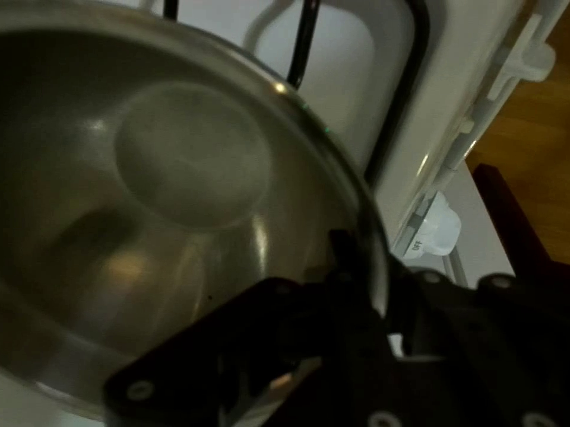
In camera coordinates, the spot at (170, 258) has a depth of 0.23 m.
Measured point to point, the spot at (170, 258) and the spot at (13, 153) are 0.09 m apart.
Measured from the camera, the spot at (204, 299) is 0.22 m away.
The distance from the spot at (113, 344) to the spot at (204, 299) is 0.05 m.
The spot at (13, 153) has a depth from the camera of 0.18 m.
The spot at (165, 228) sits 0.23 m from the camera.
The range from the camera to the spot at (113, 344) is 0.22 m.
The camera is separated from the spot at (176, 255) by 0.23 m.
